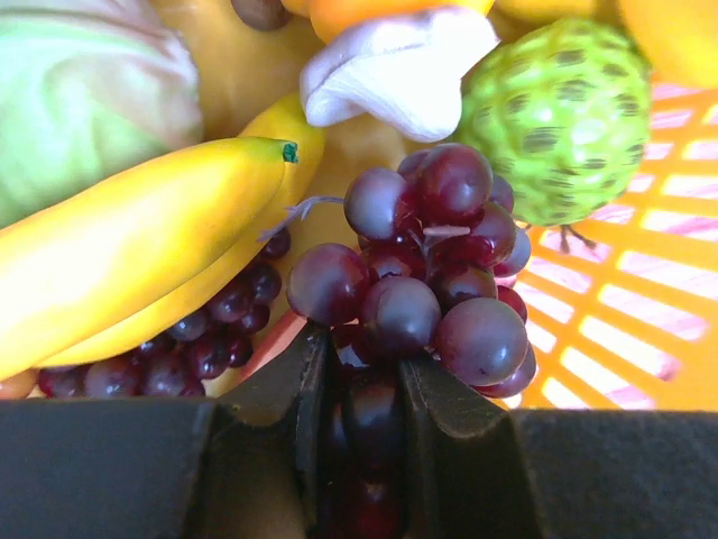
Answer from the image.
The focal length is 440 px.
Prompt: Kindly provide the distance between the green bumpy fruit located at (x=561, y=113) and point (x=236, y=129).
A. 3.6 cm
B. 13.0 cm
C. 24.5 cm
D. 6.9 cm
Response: B.

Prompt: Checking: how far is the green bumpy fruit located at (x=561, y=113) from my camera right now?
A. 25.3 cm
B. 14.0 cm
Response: B.

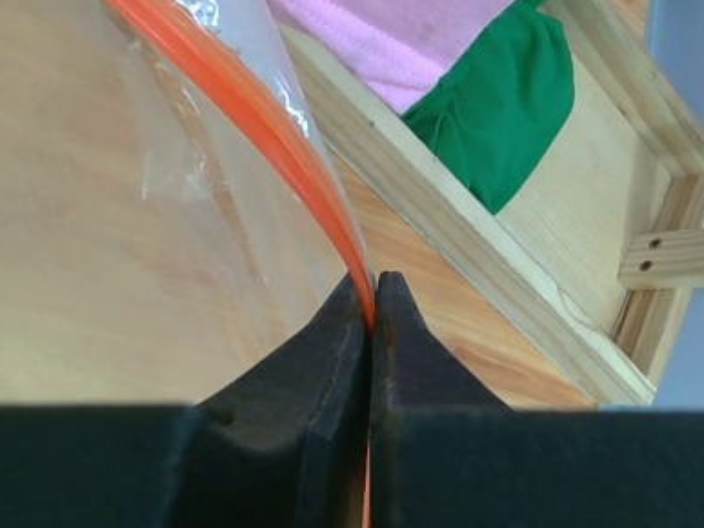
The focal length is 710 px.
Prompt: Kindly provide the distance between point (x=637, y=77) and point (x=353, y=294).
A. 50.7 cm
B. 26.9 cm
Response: A.

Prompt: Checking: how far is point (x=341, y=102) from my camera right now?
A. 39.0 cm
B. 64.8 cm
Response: A.

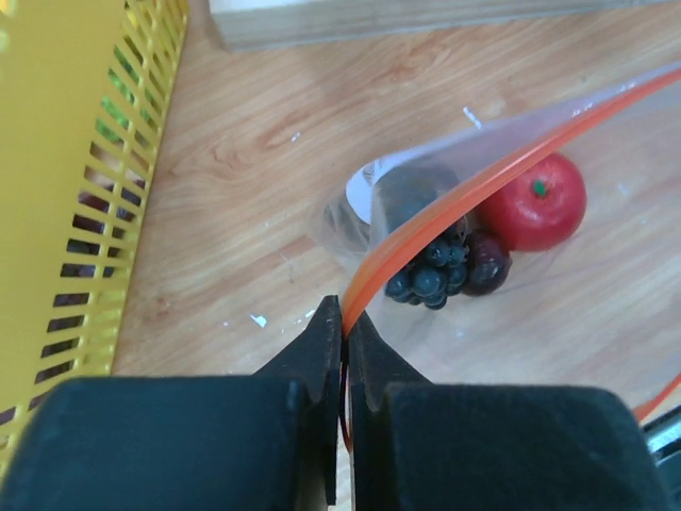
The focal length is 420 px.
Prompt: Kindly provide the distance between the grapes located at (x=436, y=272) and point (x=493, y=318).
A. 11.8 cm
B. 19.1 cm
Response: A.

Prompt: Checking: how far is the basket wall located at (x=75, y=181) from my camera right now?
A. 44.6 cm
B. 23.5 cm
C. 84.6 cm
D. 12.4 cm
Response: B.

